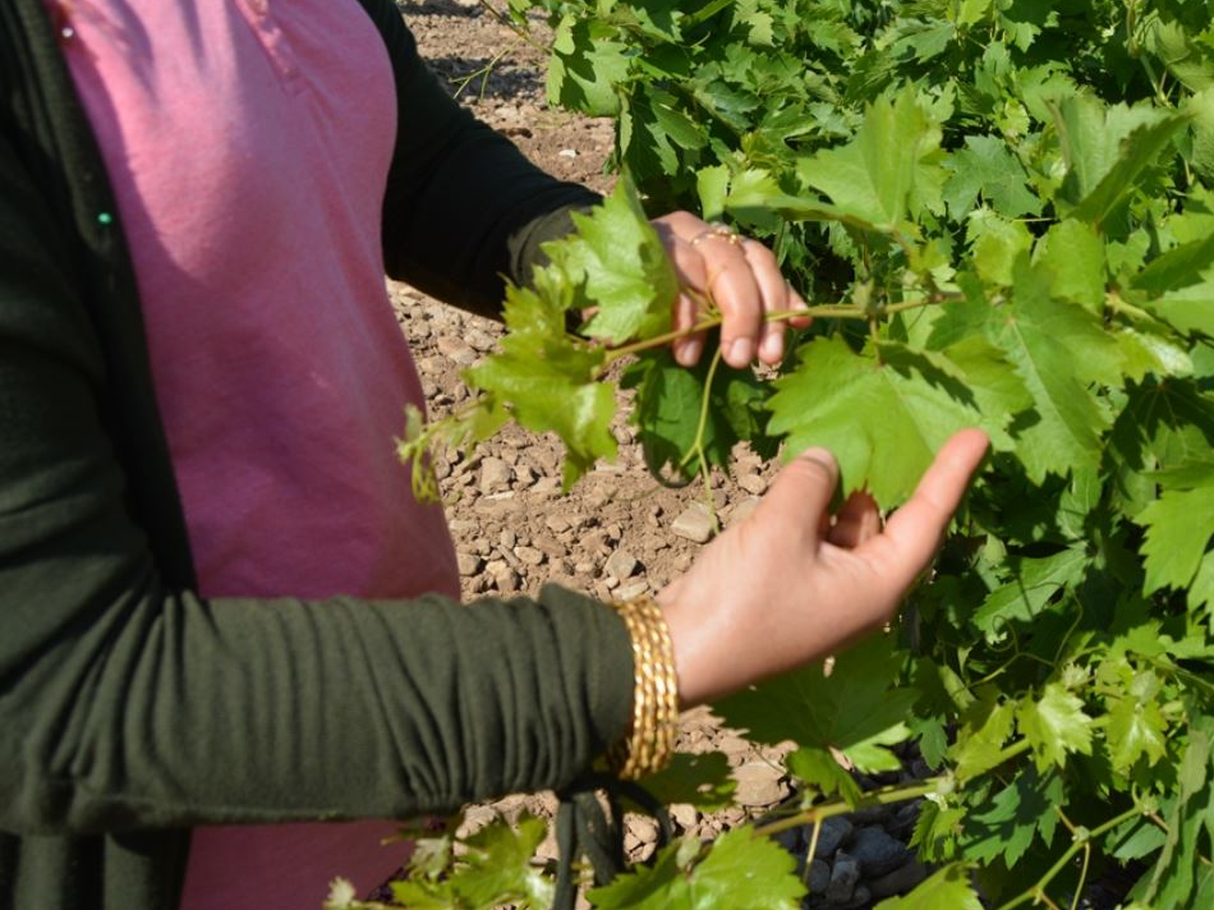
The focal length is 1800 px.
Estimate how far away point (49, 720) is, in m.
0.59
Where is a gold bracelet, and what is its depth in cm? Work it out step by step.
Position in the image: (648, 693)
Opposite edges: (644, 776), (651, 598)
Size in pixels = √((651 - 644)² + (776 - 598)²) = 178 px
Actual size ≈ 6.4 cm
Distance from the camera = focal length · actual size / size in pixels = 1800 · 6.4 / 178 = 64.7 cm
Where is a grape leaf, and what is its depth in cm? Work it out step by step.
Position in the image: (893, 408)
Opposite edges: (773, 422), (1025, 394)
Size in pixels = √((1025 - 773)² + (422 - 394)²) = 254 px
Actual size ≈ 10.0 cm
Distance from the camera = focal length · actual size / size in pixels = 1800 · 10.0 / 254 = 70.9 cm
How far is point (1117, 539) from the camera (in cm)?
93.3
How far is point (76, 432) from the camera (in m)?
0.60
